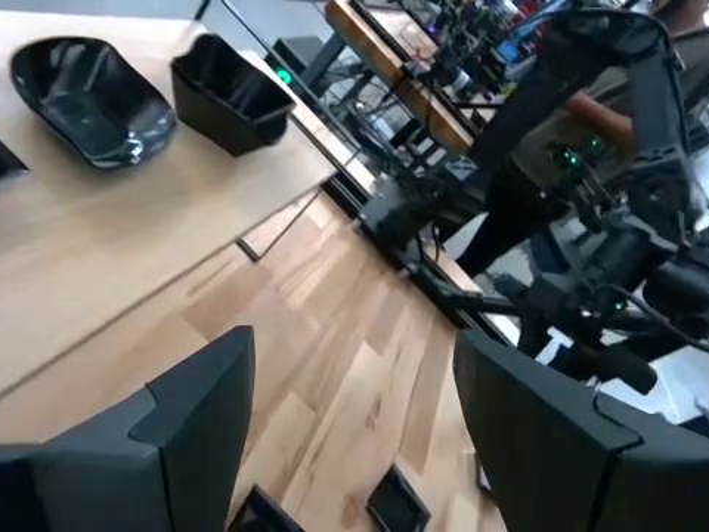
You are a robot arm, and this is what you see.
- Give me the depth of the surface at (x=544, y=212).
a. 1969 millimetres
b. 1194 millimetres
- a.
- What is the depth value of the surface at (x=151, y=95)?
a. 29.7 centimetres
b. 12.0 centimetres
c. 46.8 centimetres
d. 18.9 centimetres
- a.
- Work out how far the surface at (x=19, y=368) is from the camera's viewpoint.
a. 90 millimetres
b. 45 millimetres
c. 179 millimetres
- c.
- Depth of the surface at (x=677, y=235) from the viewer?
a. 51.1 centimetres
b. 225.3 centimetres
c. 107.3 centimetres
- a.
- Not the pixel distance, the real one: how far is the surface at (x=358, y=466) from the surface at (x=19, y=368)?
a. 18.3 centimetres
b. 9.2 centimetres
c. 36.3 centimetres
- c.
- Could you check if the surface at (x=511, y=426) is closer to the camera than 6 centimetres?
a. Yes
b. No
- b.
